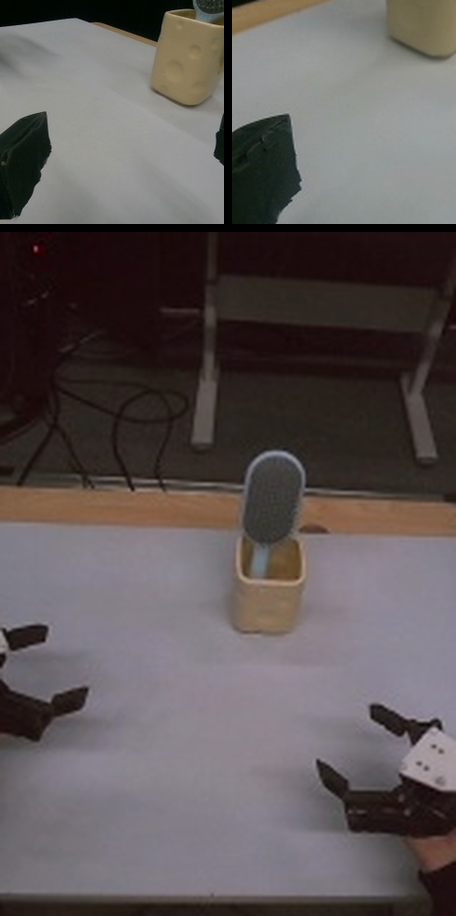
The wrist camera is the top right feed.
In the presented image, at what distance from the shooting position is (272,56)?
0.34 meters

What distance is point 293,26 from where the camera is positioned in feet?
1.26

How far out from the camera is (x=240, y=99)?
0.29 m

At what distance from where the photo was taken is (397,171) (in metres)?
0.22

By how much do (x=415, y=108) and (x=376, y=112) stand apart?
0.03 meters

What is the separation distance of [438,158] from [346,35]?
0.19 metres

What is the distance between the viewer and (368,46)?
34.8cm

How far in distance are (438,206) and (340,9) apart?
0.29 m

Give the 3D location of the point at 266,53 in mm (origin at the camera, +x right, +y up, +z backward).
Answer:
(-72, 56, -346)

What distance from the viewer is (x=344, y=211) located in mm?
206

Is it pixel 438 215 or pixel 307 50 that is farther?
pixel 307 50

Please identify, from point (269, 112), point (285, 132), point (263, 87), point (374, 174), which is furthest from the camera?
point (263, 87)

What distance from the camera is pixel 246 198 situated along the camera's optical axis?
0.07 metres

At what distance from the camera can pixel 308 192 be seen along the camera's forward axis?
0.22m

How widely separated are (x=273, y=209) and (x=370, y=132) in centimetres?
17.4

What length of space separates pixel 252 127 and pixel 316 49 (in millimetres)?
267

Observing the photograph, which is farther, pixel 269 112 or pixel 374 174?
pixel 269 112

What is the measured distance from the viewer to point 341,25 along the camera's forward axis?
383 mm

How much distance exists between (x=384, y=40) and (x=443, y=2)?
0.09m

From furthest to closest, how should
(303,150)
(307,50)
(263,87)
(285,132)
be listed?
(307,50) → (263,87) → (303,150) → (285,132)

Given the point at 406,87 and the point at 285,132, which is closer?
the point at 285,132

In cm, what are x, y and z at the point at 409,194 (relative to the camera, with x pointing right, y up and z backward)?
(4.2, -5.3, -20.8)

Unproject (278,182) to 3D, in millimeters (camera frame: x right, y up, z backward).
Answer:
(-15, -17, -85)
